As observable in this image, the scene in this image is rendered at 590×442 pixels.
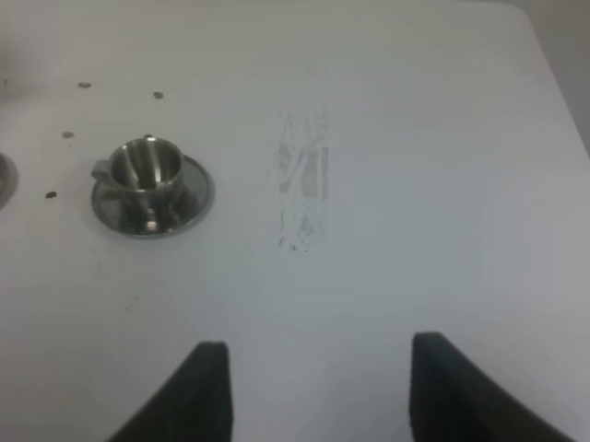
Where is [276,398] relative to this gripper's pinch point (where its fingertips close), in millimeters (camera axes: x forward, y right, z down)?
(259, -17, 89)

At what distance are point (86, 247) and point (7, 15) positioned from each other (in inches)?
13.68

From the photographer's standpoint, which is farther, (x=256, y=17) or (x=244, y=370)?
(x=256, y=17)

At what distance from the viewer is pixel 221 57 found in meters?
0.61

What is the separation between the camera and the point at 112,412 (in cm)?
10.1

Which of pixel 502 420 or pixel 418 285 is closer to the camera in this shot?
pixel 502 420

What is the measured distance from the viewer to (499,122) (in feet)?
1.86

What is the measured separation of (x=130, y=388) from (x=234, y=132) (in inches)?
17.44

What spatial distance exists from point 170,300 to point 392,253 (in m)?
0.18

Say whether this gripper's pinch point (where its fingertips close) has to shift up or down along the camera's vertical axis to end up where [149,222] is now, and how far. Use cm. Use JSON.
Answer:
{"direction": "up", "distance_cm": 2.9}

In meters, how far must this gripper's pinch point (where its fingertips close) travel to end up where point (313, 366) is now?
0.28

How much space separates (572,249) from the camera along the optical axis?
0.47 meters

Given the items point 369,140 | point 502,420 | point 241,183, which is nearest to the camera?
point 502,420

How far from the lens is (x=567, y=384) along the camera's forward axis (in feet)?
0.30

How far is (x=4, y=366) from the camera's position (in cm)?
38.2

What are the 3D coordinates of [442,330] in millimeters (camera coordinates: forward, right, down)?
(419, 108, 80)

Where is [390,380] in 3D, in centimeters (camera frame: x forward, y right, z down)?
(39.1, 6.5, 11.0)

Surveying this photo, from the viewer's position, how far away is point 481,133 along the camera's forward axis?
1.822ft

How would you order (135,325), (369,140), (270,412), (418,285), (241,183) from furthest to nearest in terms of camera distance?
(369,140)
(241,183)
(418,285)
(135,325)
(270,412)

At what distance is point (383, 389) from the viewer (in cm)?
38.7

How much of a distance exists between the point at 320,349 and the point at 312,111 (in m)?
0.26

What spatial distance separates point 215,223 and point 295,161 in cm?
10.0

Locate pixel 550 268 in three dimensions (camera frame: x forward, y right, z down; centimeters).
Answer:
(45.9, 20.5, 3.8)

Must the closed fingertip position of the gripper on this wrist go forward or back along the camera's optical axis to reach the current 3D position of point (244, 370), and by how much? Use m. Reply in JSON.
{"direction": "forward", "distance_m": 0.269}

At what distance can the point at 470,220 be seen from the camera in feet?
1.59

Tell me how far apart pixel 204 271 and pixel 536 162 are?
1.076 ft
